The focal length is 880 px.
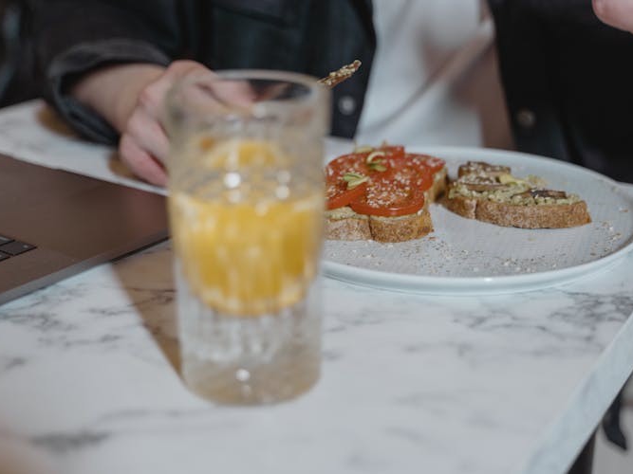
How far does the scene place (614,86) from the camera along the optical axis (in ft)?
4.87

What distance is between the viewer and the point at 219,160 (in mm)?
565

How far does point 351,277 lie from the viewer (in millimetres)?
807

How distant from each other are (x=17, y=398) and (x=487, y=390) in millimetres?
346

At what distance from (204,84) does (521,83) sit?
1045mm

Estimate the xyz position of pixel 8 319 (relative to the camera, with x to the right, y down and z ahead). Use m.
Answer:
(-0.27, 0.07, 0.77)

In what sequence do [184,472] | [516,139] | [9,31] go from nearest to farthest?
[184,472], [516,139], [9,31]

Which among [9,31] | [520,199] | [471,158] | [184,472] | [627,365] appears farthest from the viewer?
[9,31]

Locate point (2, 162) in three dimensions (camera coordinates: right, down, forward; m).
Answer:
(-0.41, -0.10, 1.15)

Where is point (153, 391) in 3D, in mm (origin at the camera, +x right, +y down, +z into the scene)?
(-120, 114, 649)

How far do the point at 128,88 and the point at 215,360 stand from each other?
0.76 m

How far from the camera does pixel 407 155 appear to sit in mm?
1033

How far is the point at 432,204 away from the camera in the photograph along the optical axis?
1.00m

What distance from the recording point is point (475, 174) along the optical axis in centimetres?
101

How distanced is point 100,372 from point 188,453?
14 centimetres

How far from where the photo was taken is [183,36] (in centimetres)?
176

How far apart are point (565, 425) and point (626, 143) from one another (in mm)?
1009

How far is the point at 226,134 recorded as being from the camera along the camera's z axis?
0.56m

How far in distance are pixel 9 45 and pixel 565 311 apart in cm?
311

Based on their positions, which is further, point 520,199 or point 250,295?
point 520,199

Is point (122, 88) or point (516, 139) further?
point (516, 139)

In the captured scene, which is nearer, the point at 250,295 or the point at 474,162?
the point at 250,295

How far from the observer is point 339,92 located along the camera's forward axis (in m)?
1.60
